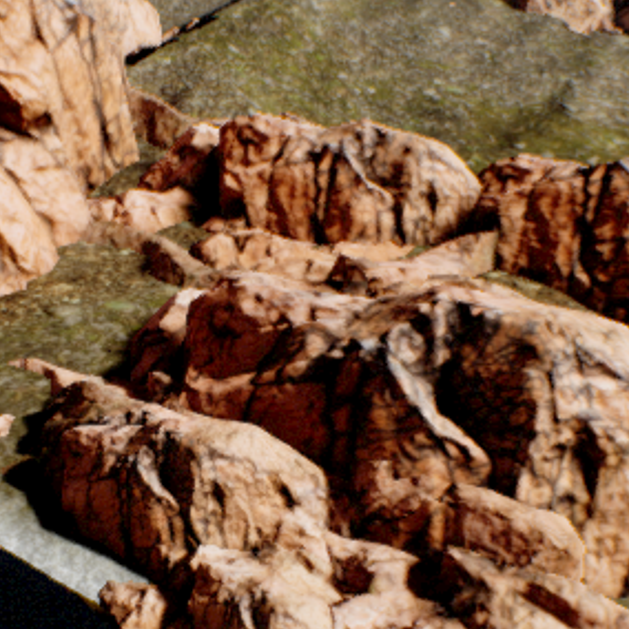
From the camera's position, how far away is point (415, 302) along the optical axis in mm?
25173

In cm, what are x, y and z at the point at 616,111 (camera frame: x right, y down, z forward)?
(2723, -1803, 7572)

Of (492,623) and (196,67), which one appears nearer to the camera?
(492,623)

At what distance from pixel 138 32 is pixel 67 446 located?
209 ft

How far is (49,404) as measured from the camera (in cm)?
2727

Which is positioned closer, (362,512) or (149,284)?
(362,512)

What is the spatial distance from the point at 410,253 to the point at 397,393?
25.7 m

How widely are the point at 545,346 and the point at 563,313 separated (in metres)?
3.16

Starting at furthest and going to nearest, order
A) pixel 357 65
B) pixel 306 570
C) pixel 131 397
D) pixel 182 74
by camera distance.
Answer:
1. pixel 357 65
2. pixel 182 74
3. pixel 131 397
4. pixel 306 570

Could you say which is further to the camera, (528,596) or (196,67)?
(196,67)

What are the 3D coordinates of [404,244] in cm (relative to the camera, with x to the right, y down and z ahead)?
(522, -403, 4740)

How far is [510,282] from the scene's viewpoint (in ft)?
143

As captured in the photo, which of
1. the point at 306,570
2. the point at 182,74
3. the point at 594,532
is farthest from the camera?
the point at 182,74

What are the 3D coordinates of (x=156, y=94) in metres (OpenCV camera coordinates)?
(-14.87, -19.64, 66.73)

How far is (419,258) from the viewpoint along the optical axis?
43.4 meters

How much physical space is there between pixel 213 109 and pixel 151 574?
5252 centimetres

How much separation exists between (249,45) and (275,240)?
1641 inches

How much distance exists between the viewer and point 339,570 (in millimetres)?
20132

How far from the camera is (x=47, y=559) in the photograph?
20.1 metres

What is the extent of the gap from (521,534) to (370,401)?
18.6 feet

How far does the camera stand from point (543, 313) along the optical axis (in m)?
25.0

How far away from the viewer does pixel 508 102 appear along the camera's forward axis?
76727 mm

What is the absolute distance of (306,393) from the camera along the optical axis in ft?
77.0
